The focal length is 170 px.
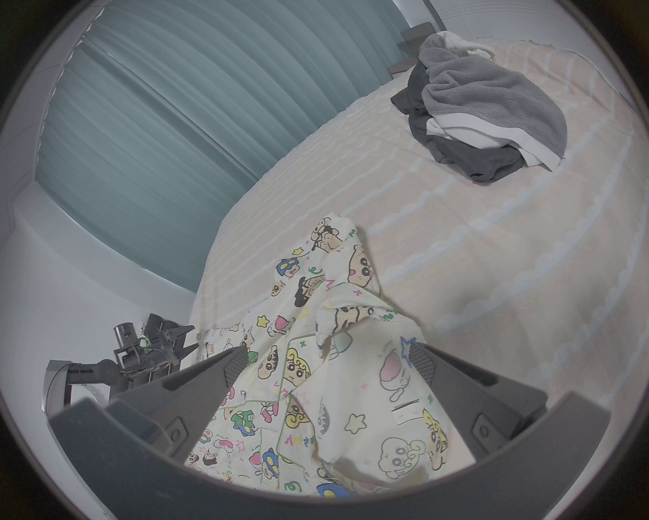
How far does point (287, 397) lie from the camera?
0.187 m

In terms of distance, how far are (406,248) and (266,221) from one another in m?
0.449

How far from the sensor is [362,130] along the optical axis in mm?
462

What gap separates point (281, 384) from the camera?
0.667 feet

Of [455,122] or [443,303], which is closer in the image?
[443,303]

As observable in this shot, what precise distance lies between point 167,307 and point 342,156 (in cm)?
229.0

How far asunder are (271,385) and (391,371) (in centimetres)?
17.0

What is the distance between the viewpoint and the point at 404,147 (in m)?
0.293

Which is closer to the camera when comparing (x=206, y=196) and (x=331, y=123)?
(x=331, y=123)

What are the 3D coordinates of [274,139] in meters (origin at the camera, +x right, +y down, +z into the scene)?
(-0.353, -0.847, 1.058)

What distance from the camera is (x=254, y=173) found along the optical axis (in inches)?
46.89

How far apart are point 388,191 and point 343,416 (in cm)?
30.8

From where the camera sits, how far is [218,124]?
2.880 feet

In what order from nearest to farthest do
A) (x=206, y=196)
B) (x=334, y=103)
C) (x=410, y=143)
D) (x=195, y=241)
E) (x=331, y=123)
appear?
1. (x=410, y=143)
2. (x=331, y=123)
3. (x=334, y=103)
4. (x=206, y=196)
5. (x=195, y=241)

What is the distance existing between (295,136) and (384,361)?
4.491ft

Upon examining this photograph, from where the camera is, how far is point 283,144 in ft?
3.600

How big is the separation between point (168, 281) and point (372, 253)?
245.1cm

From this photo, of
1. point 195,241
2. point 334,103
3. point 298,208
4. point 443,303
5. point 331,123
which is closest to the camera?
point 443,303

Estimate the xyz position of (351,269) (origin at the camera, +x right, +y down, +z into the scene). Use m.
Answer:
(0.031, 0.012, 0.204)

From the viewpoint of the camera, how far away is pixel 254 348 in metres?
0.258

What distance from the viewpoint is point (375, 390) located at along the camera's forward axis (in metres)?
0.142

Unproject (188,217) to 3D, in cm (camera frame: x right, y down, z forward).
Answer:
(-121.5, -37.7, 129.6)
